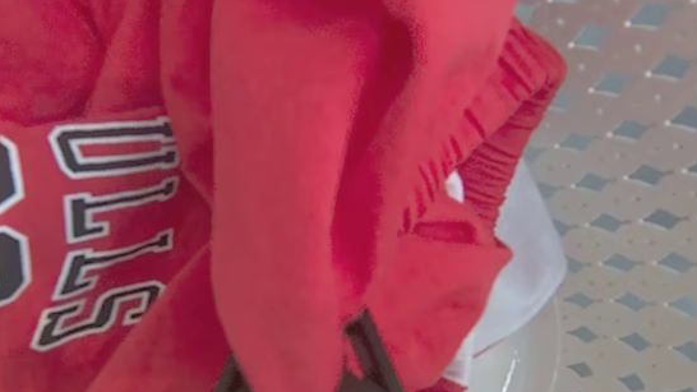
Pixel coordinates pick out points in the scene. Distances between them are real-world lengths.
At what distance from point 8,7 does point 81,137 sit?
0.031 m

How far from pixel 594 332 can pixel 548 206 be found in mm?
39

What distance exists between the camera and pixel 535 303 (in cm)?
17.8

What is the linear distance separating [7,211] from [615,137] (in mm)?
139

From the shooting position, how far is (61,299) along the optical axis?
0.123 m

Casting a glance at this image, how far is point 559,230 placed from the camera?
182 mm

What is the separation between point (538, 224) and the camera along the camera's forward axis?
0.592 ft

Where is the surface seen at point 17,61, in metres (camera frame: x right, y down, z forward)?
(-0.069, -0.028, 0.129)

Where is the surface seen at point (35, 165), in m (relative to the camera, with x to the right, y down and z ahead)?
(-0.061, -0.006, 0.119)

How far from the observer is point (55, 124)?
121mm

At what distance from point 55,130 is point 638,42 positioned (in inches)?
4.88

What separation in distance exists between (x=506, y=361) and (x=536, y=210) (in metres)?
0.050

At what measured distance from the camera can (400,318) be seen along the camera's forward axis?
12.1 cm

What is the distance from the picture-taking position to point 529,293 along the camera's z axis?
17.6 cm

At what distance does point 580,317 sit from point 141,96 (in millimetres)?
136

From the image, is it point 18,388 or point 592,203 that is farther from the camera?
point 592,203

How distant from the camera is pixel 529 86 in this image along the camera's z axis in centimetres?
13.9

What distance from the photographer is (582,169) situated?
0.554ft

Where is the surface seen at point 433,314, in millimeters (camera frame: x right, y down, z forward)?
(18, 25, 128)

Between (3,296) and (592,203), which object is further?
(592,203)
